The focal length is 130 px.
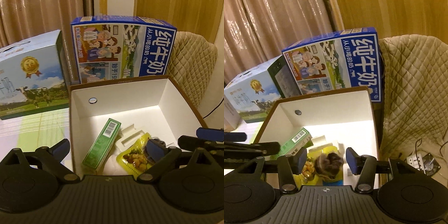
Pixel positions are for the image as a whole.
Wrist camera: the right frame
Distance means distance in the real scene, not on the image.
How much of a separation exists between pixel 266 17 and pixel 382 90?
131.9cm

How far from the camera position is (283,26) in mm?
994

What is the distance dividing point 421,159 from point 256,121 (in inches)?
29.44

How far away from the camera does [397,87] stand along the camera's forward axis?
0.409 m

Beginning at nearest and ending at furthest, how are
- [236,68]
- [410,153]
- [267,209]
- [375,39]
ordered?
[267,209]
[375,39]
[410,153]
[236,68]

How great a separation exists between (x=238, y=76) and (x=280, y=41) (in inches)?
35.40

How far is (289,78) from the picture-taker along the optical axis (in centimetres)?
44.0

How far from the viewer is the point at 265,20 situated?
91.5 centimetres

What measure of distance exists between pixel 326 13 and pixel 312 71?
2.946 feet

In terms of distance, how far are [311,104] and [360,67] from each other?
6.50 inches

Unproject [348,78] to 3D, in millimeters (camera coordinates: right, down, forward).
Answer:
(38, -98, 367)

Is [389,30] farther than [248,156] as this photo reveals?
Yes

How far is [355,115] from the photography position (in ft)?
1.137

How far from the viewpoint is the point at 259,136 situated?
0.252 meters

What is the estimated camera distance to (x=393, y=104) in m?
0.443

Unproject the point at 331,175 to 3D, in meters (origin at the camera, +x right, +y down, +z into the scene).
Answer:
(-0.007, 0.118, 0.220)

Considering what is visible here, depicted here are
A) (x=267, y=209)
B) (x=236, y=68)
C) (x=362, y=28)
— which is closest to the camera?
(x=267, y=209)

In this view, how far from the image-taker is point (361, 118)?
0.352m

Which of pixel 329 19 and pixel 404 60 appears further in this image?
pixel 329 19

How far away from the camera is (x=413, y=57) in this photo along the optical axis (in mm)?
344

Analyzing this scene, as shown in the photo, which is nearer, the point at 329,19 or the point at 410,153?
the point at 410,153

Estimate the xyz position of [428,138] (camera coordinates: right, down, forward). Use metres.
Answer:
(0.498, 0.130, 0.555)

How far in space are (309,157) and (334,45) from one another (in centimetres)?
27.8
